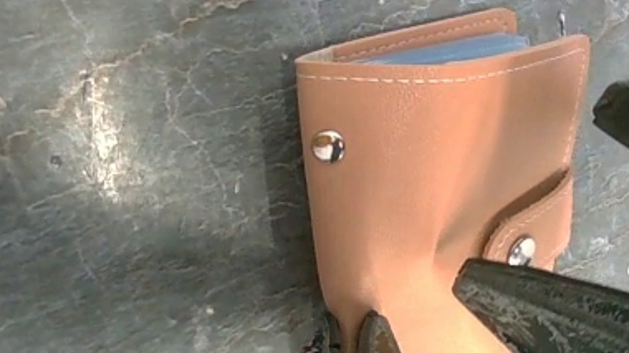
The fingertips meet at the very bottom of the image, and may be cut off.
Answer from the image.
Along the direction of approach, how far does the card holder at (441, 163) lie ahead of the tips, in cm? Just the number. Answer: 2.1
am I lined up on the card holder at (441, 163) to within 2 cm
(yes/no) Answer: no
